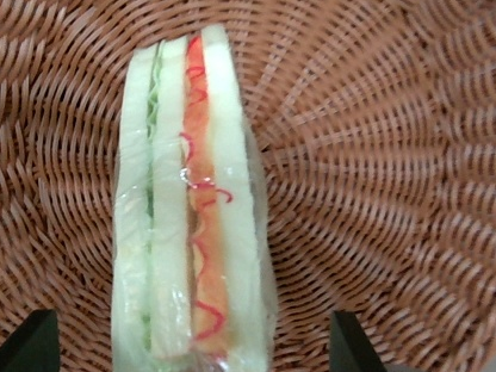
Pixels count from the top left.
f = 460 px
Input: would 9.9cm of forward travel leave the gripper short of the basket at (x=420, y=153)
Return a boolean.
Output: False
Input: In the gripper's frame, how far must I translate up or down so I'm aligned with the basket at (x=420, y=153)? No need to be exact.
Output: Up by 5cm
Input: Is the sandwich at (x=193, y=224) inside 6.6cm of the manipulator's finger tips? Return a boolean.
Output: True
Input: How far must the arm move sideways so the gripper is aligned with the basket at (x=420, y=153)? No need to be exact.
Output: Right by 11cm
